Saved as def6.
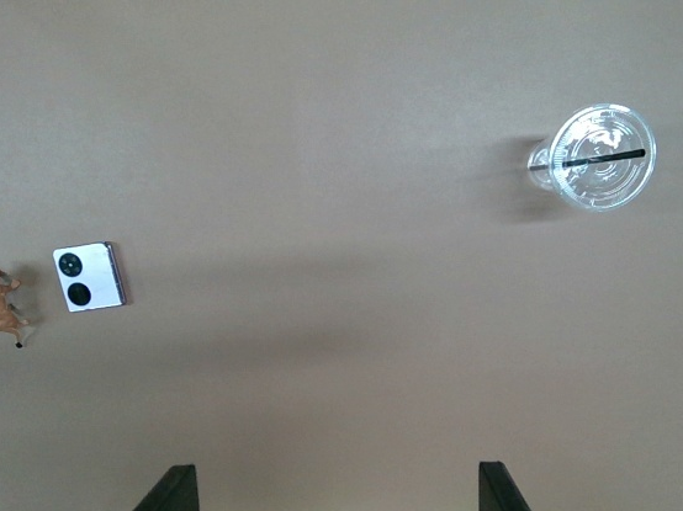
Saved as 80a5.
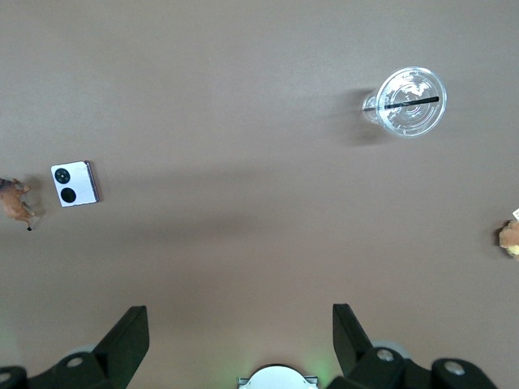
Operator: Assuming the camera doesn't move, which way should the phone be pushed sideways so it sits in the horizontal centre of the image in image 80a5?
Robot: right
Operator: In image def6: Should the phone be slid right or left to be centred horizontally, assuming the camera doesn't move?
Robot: right
